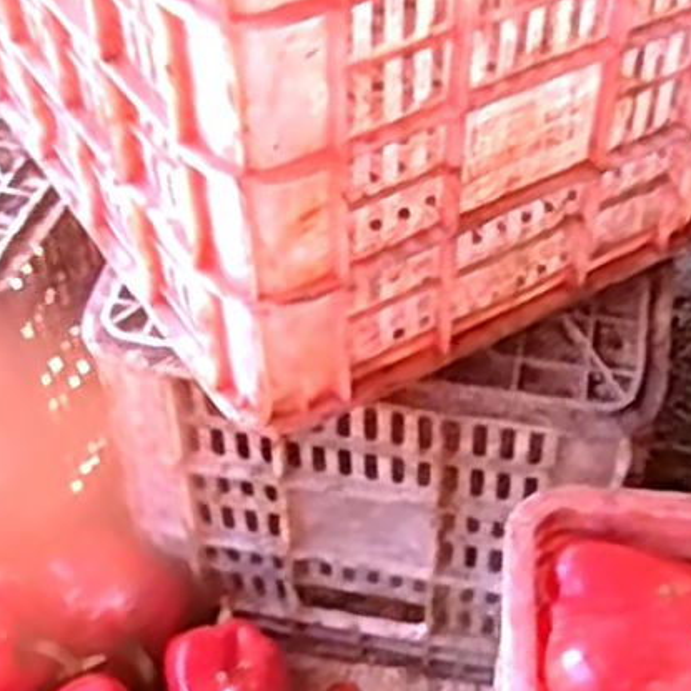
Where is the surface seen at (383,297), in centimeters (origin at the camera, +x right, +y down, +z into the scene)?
(2.1, -2.5, 65.6)

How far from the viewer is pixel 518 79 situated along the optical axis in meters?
0.601

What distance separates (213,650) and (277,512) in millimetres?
105

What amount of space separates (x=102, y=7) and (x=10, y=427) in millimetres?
332

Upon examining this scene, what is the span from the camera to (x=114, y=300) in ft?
2.492

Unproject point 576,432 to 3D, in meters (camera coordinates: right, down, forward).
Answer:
(0.130, 0.048, 0.694)

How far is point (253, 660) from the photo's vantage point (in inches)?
33.11

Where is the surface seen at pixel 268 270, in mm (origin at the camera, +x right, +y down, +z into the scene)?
(-36, -36, 593)

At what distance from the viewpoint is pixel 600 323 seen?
74.3 cm

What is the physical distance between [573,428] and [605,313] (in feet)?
0.291

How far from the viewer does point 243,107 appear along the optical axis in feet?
1.716

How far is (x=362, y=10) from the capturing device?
52.3 cm

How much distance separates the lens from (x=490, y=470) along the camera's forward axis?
0.750 metres

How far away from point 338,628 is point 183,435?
0.210m

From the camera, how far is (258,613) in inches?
35.44

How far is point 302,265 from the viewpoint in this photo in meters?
0.599

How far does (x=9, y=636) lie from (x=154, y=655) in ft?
0.373
